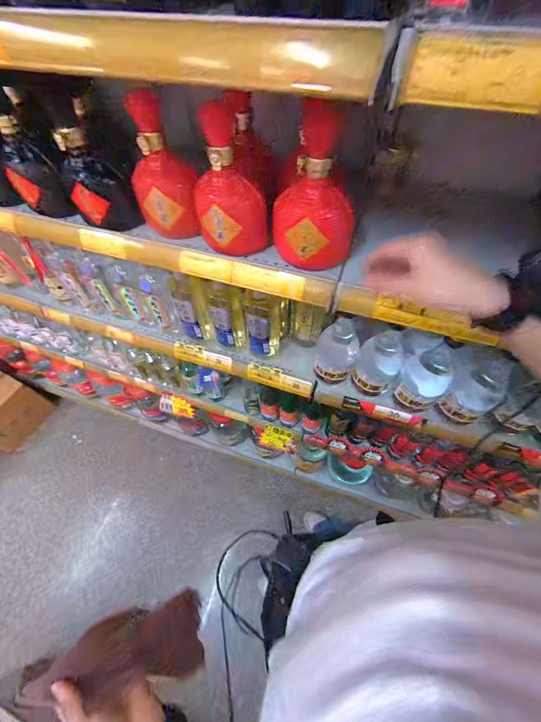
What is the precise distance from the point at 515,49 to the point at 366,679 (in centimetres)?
43.1

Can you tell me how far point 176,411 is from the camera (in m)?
1.14

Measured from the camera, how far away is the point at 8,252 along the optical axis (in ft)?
2.54

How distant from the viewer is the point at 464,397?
60.0 cm

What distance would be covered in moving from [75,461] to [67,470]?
0.185 feet

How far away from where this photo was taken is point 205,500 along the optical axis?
59.94 inches

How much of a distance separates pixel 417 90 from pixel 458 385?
1.730 feet

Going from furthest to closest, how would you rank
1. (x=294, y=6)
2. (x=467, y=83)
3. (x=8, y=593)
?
1. (x=8, y=593)
2. (x=294, y=6)
3. (x=467, y=83)

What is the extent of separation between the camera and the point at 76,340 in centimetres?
111.9

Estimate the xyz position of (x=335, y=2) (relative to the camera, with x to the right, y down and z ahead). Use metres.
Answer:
(0.060, -0.332, 0.273)

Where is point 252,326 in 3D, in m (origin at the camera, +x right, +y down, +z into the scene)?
(-0.040, -0.077, 0.667)

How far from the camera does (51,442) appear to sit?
1641mm

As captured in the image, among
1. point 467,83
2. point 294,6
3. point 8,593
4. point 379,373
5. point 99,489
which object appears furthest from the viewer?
point 99,489

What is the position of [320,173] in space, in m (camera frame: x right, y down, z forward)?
(0.062, -0.233, 0.367)

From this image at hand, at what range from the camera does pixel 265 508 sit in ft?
4.77

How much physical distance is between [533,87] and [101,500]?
1922 millimetres

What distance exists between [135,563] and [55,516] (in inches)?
19.15

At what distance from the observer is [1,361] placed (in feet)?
5.07

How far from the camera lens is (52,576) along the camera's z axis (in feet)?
4.31

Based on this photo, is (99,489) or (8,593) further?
(99,489)

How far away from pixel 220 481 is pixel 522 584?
1486mm

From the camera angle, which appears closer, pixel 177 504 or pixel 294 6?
pixel 294 6

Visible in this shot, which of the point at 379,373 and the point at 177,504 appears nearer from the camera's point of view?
the point at 379,373
